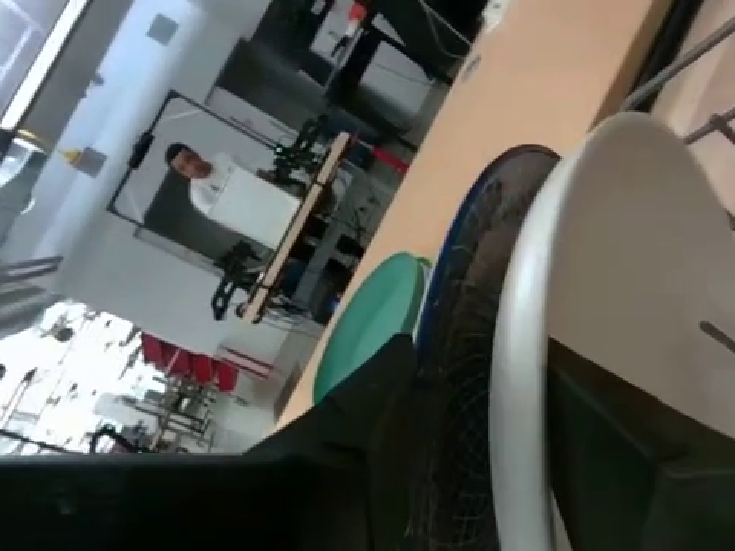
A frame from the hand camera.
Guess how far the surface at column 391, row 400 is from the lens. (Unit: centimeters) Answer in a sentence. The depth is 7.7 centimetres.
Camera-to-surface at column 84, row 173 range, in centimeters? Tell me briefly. 410.1 centimetres, roughly.
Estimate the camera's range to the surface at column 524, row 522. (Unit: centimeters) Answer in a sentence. The surface at column 524, row 522 sits about 8.3 centimetres away.
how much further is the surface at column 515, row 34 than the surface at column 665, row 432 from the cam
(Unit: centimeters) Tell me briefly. 84.3 centimetres behind.
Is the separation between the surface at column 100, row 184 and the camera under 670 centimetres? Yes
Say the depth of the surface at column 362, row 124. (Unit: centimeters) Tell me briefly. About 320.0 centimetres from the camera.
